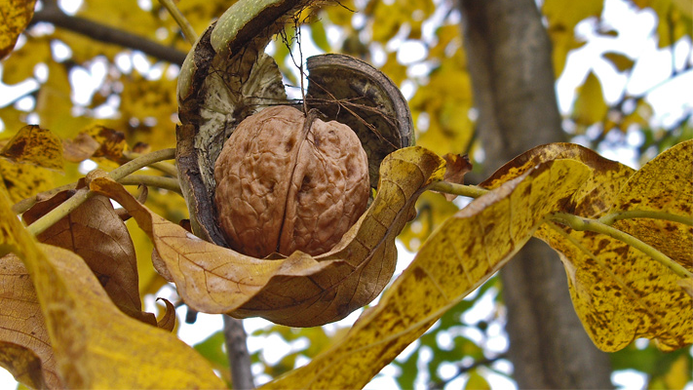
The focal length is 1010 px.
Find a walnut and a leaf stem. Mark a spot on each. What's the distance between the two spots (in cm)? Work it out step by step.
Walnut: at (288, 183), depth: about 23.6 cm
Leaf stem: at (88, 193), depth: about 21.7 cm
Gap across the image: about 4.3 cm
Depth gap = 23.6 - 21.7 = 1.9 cm
Straight-line distance = sqrt(gap across the image^2 + depth gap^2) = sqrt(4.3^2 + 1.9^2) = 4.7 cm
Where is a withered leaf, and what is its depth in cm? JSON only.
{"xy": [300, 270], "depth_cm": 19.8}
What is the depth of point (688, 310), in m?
0.23
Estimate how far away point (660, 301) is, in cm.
23.1
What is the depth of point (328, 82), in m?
0.26
